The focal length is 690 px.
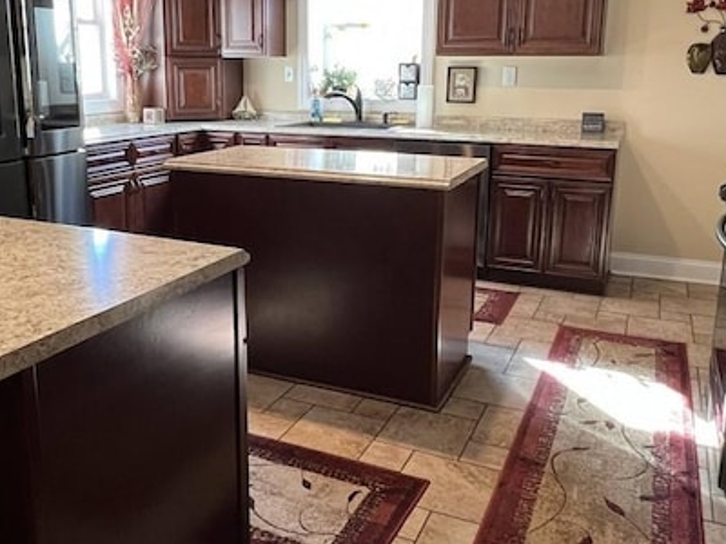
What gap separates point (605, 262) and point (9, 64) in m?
3.29

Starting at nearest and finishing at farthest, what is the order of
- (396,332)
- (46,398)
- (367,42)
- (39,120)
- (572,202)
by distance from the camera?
1. (46,398)
2. (396,332)
3. (39,120)
4. (572,202)
5. (367,42)

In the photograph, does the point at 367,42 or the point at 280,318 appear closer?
the point at 280,318

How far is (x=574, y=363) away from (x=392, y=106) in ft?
7.83

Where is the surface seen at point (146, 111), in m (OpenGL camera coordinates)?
(-1.53, 1.13, -4.71)

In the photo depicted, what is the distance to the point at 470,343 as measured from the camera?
3342 mm

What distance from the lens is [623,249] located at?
449cm

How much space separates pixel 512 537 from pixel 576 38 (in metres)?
2.94

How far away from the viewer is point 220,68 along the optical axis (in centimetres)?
490

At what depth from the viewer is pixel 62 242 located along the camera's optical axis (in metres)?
1.52

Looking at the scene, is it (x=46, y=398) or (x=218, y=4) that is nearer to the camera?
(x=46, y=398)

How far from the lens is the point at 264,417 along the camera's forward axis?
261 centimetres

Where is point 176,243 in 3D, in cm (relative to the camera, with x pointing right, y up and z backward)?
(-42, 6, -152)

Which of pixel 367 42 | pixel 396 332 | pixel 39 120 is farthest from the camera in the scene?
pixel 367 42

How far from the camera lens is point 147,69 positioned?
473 centimetres

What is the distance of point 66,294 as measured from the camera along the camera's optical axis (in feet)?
3.87

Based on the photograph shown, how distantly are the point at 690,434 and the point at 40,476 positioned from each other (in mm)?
2268

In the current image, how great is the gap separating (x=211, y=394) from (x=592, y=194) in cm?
296

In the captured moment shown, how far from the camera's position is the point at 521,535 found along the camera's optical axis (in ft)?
6.66

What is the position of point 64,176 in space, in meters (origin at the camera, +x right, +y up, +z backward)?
(-1.58, 0.50, -3.53)

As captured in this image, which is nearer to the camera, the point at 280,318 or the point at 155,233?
the point at 280,318

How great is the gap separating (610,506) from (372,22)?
362cm

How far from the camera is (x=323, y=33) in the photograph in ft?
16.0
